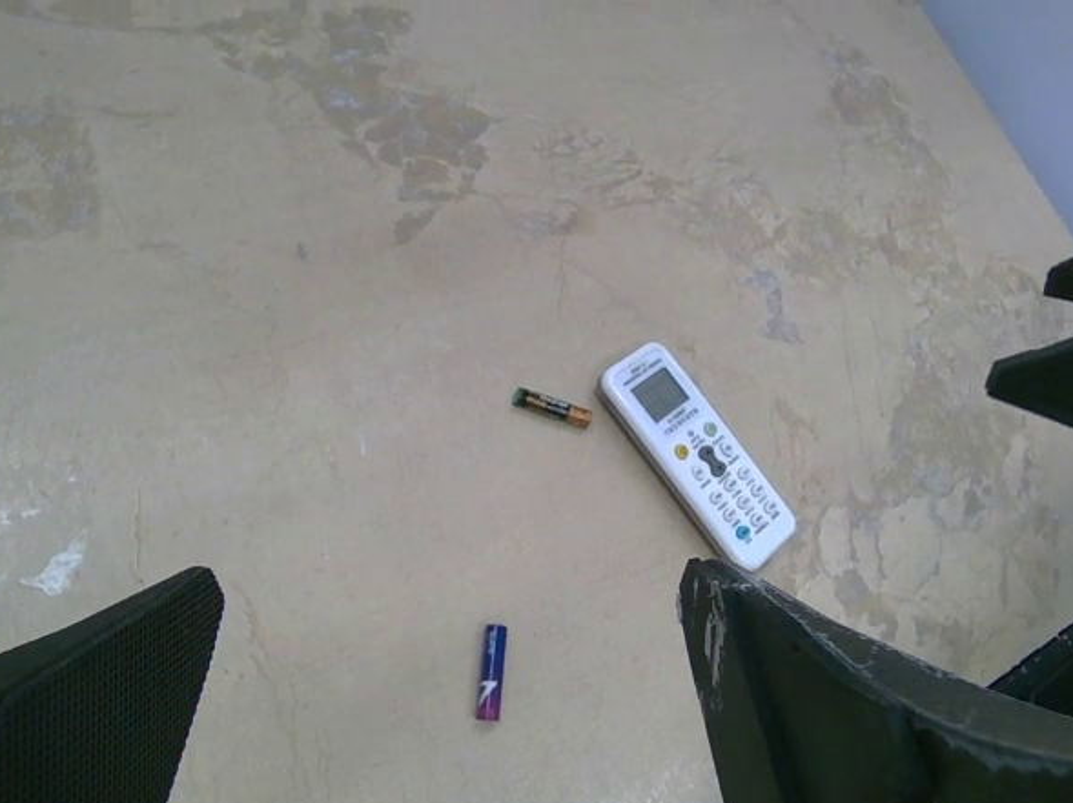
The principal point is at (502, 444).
Relative to the camera, where is the small white oblong remote control? Axes are x right, y down, z forward; units are cm.
=> (9.3, -0.9, 42.1)
How is the purple-blue battery positioned relative to the camera? Give its x, y, z in cm, where the axes are x right, y down, z forward.
=> (-0.4, 10.3, 35.9)
